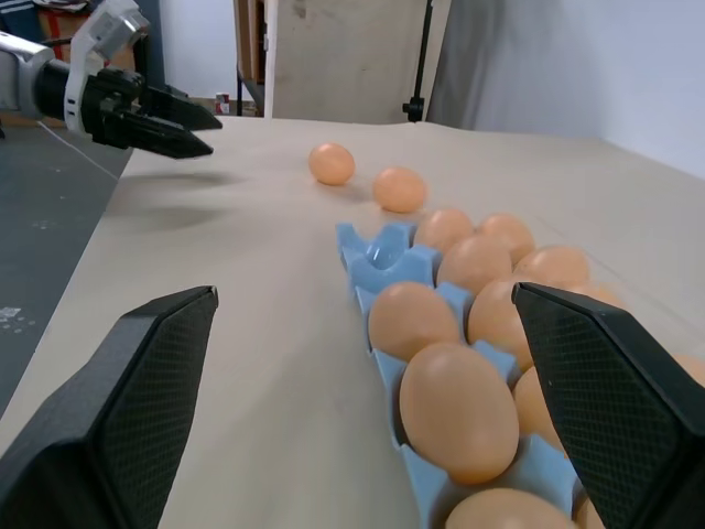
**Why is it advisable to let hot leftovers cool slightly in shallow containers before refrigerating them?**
Shallow containers allow the food to cool quickly and evenly, which limits the growth of bacteria.

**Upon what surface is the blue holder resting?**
On a pale tabletop.

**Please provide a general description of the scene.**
A light-coloured table holds a blue tray filled with brown eggs, with two further eggs lying beyond it. Two black gripper fingers frame the foreground, and another robotic arm with a dark gripper extends over the table from the upper left. A pale wall and a light panel stand in the background.

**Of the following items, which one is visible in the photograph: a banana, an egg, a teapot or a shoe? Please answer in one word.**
Egg

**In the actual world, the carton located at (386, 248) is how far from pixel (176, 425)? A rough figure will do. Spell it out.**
twenty-three centimetres

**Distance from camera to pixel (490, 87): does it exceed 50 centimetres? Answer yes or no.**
yes

